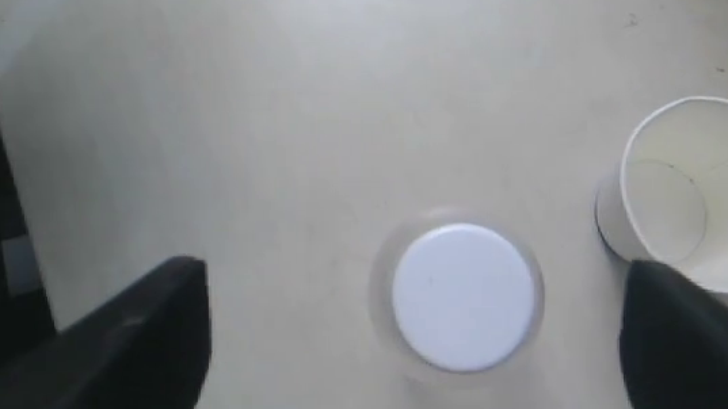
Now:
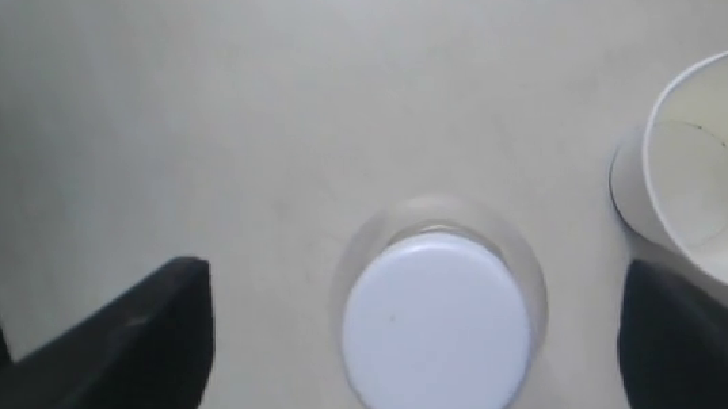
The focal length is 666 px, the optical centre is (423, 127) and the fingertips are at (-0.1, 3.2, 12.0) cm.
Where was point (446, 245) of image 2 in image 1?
[472, 229]
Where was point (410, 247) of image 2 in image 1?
[444, 229]
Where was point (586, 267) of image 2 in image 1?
[576, 287]
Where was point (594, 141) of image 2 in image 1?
[581, 178]
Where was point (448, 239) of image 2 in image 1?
[472, 226]
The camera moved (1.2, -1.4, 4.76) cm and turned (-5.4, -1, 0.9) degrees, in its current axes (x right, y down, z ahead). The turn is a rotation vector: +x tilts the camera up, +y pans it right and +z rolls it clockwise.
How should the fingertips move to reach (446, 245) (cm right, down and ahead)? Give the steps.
Same point in image 1: (472, 229)
Lens distortion: small
With the camera's turn undone = (472, 229) rotated by (5.4, 1, -0.9) degrees = (484, 165)
Shift in y = 165 − 245 = -80 px
Pixels from centre = 165 − 127 = 38 px
Depth = (focal length × move down − pixels from centre × move ahead) / shift = (666 × (-1.4) − 38 × 4.76) / (-80) = (-932.4 − 180.88) / (-80) = -1113.28 / (-80) = 13.9 cm
Right of the camera = (x − centre x) × depth / focal length = (446 − 423) × 13.9 / 666 = 0.5 cm
Down from the camera = (y − centre y) × depth / focal length = (245 − 127) × 13.9 / 666 = 2.5 cm
From the fingertips = (right, down, depth) − fingertips = (0.5, 2.5, 13.9) − (-0.1, 3.2, 12.0) = (0.6, -0.7, 1.9) cm
Between the fingers? no
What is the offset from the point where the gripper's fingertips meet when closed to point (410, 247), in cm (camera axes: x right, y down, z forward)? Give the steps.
Same point in image 1: (444, 229)
Lens distortion: small
With the camera's turn undone = (444, 229) rotated by (5.4, 1, -0.9) degrees = (456, 165)
Shift in y = 165 − 247 = -82 px
Pixels from centre = 165 − 127 = 38 px
Depth = (focal length × move down − pixels from centre × move ahead) / shift = (666 × (-1.4) − 38 × 4.76) / (-82) = (-932.4 − 180.88) / (-82) = -1113.28 / (-82) = 13.6 cm
Right of the camera = (x − centre x) × depth / focal length = (410 − 423) × 13.6 / 666 = -0.3 cm
Down from the camera = (y − centre y) × depth / focal length = (247 − 127) × 13.6 / 666 = 2.5 cm
From the fingertips = (right, down, depth) − fingertips = (-0.3, 2.5, 13.6) − (-0.1, 3.2, 12.0) = (-0.2, -0.7, 1.6) cm
Between the fingers? no
